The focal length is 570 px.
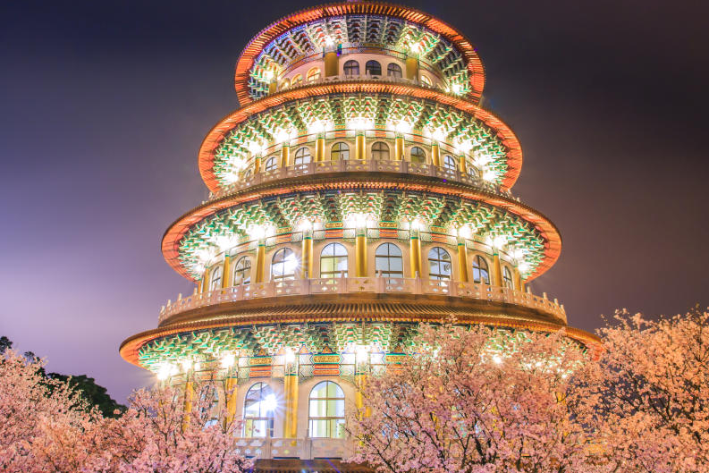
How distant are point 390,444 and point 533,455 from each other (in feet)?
12.8

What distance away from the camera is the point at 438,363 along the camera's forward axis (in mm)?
16949

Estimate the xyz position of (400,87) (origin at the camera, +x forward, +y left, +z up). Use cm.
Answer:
(2886, -235, 773)

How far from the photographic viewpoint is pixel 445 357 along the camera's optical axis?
54.6 feet

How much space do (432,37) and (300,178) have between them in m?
14.4

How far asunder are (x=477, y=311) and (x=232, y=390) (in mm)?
10685

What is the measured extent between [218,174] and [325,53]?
388 inches

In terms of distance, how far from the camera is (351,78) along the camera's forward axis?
29.7m

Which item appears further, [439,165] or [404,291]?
[439,165]

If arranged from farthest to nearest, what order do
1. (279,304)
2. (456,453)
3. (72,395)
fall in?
(72,395), (279,304), (456,453)

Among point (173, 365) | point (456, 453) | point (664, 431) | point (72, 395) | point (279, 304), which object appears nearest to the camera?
point (456, 453)

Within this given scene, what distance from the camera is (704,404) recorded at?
2056 centimetres

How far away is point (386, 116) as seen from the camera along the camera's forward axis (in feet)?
98.3

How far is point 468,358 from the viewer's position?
1626 cm

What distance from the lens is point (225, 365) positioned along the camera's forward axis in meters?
24.9

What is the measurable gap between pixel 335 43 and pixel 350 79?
568 cm

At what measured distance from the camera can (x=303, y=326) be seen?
22.6 metres

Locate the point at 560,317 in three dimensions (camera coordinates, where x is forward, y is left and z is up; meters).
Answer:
(26.28, -9.46, -3.68)

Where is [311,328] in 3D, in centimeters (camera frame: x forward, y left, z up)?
(2258, 169, -358)

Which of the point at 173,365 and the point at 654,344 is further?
the point at 173,365

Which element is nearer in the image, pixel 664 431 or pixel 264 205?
pixel 664 431

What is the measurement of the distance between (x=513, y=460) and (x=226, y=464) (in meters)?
8.11

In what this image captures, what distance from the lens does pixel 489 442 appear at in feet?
48.2
